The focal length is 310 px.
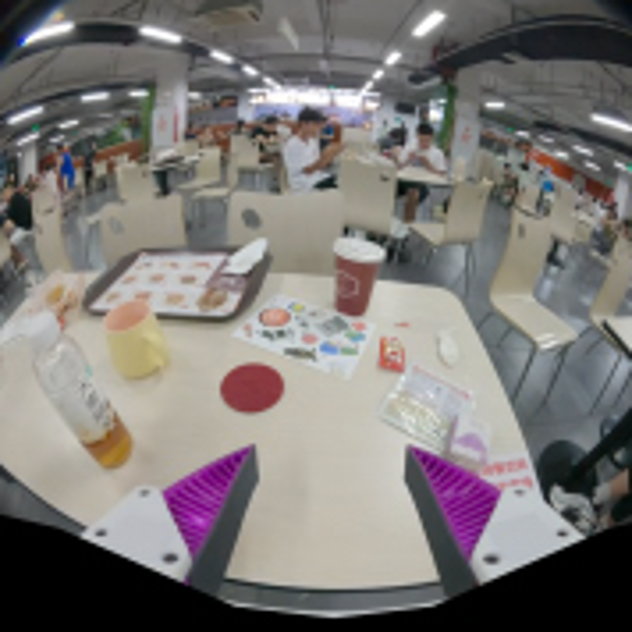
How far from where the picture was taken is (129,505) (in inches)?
2.99

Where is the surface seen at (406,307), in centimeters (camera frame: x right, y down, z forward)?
(18.2, -2.0, 61.0)

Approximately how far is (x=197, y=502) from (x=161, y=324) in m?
0.502

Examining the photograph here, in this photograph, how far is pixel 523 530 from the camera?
0.059 meters

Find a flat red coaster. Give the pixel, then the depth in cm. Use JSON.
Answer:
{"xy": [253, 388], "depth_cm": 42.0}

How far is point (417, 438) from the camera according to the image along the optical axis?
0.359 m

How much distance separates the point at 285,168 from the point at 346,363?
7.931 feet

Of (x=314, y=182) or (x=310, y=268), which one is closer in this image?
(x=310, y=268)

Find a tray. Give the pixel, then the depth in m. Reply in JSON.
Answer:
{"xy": [179, 282], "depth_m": 0.636}

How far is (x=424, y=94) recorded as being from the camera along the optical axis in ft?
19.100

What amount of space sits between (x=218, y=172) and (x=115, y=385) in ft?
11.028

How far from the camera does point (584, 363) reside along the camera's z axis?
1.627 meters

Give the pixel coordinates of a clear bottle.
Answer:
[83, 402]

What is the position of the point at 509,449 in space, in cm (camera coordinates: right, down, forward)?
(26.4, 18.0, 33.6)

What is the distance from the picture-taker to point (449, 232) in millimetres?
1772

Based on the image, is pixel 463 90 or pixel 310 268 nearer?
pixel 310 268

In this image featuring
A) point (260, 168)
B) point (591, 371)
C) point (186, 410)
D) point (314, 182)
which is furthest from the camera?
point (260, 168)

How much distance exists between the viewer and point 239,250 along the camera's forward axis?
2.487 feet

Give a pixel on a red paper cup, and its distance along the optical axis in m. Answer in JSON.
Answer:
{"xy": [356, 275], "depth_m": 0.517}

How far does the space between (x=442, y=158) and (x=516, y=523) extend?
324.2 centimetres

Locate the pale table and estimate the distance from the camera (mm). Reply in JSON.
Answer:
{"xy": [292, 456], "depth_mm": 336}

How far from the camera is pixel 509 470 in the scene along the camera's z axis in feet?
1.014
